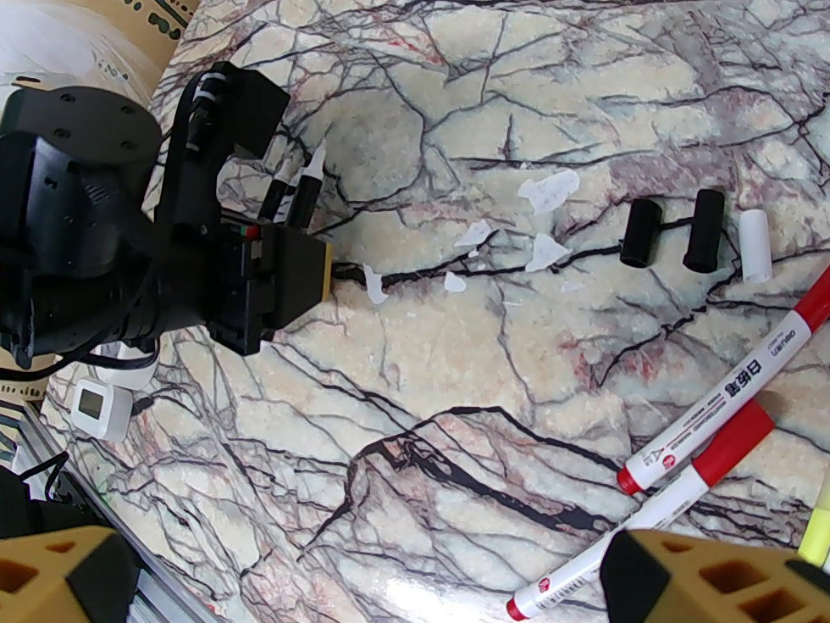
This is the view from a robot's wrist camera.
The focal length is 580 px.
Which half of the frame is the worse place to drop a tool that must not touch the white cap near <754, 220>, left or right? right
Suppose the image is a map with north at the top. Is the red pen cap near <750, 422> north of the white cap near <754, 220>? no
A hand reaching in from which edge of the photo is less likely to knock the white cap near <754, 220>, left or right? left
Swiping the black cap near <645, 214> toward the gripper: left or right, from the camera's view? left
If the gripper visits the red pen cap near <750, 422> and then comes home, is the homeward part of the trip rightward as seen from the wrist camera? no
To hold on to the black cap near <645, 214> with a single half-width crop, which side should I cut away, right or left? left
